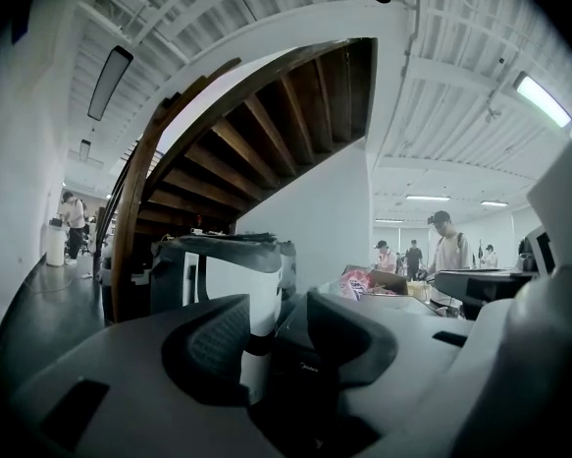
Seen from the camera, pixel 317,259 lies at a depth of 1.92 m.
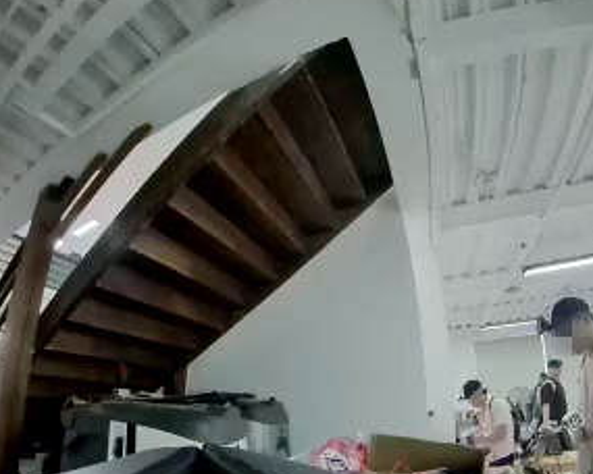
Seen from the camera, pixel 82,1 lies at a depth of 0.88 m.
